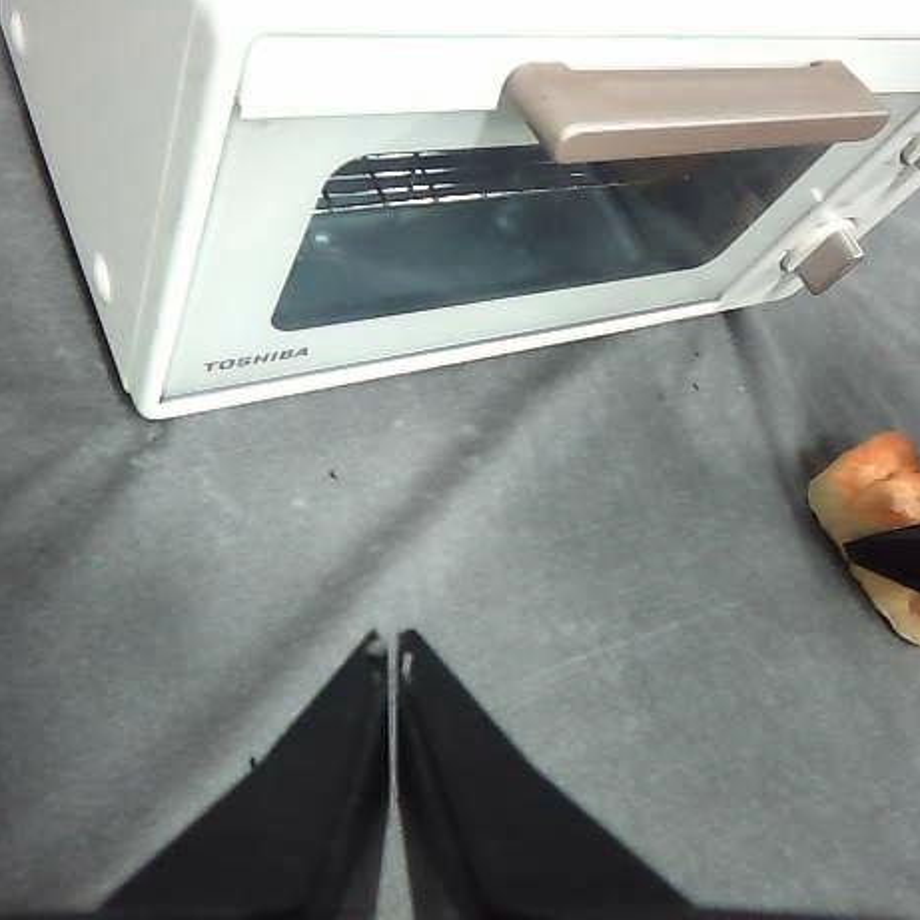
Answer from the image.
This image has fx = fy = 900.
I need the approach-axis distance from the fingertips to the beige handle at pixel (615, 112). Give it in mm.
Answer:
150 mm
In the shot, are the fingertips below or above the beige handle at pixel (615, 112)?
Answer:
below
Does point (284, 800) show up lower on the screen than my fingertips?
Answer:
yes
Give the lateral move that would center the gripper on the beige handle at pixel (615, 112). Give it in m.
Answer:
right by 0.057 m
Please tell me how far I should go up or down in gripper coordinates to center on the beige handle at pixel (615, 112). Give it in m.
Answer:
up by 0.068 m
